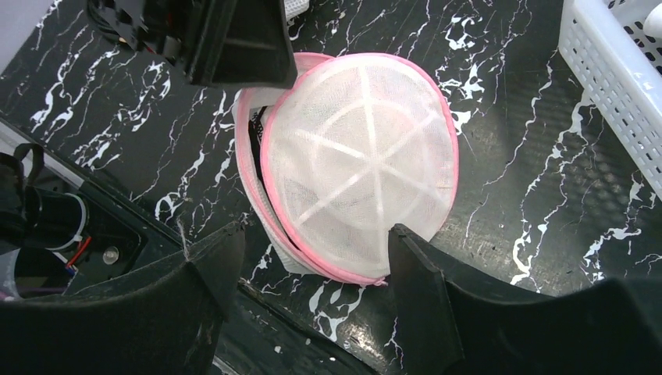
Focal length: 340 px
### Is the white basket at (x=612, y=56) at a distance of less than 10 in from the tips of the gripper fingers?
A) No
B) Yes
B) Yes

